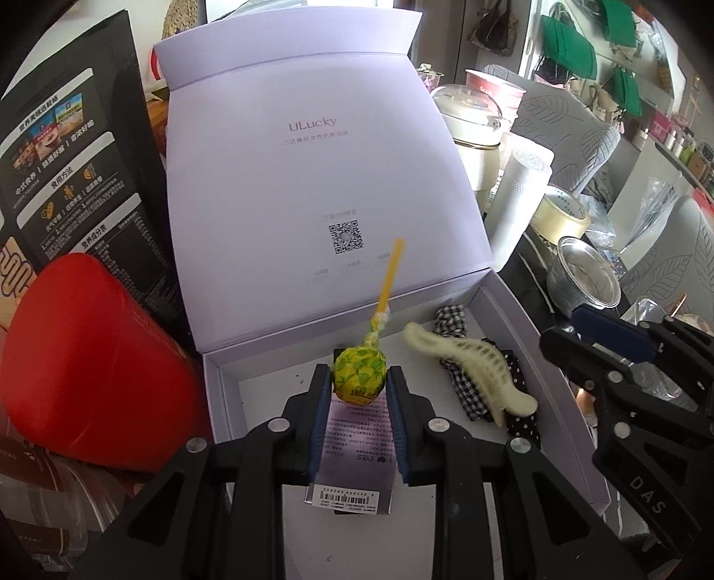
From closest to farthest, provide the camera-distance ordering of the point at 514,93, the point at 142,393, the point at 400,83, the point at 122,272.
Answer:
the point at 142,393 → the point at 122,272 → the point at 400,83 → the point at 514,93

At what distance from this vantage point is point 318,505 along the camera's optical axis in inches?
4.79

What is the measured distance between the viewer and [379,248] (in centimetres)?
17.1

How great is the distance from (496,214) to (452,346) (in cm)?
13.1

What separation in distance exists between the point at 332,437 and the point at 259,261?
112mm

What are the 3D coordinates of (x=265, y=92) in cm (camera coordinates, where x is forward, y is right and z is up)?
(15.5, -6.8, 15.9)

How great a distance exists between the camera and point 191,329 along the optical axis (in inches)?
5.77

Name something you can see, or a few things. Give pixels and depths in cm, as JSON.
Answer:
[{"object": "upright lid", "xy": [313, 179], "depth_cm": 16.2}, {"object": "lollipop", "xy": [359, 375], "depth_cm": 11.0}, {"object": "open lavender box", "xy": [513, 308], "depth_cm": 18.1}, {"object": "pink carton", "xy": [357, 451], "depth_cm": 14.0}]

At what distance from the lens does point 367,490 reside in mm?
127

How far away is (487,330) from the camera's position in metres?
0.21

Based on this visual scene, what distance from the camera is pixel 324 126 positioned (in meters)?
0.16

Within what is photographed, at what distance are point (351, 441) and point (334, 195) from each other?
0.15 metres

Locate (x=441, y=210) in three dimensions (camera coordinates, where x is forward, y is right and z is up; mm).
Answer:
(181, 61, 65)

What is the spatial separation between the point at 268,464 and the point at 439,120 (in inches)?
9.71

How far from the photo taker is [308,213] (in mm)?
162

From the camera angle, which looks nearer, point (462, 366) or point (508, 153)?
point (462, 366)

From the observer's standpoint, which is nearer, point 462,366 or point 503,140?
point 462,366

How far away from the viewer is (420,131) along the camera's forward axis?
0.586 feet
